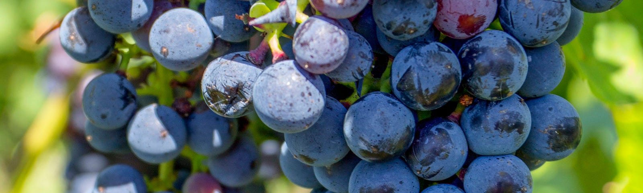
Q1. How far does the camera sit from the grape at (x=288, y=97)?
A1. 114 millimetres

Q2. What is the depth value of the spot at pixel (x=189, y=20)?
A2. 139 millimetres

Q3. Does the gap between the lens and the spot at pixel (x=553, y=126) exceed 67 millimetres?
A3. Yes

Q4. How far is the spot at pixel (x=562, y=5) from me, looking through this camera?
A4. 130 millimetres

Q5. The spot at pixel (x=400, y=119) — depth?
A5. 125 millimetres

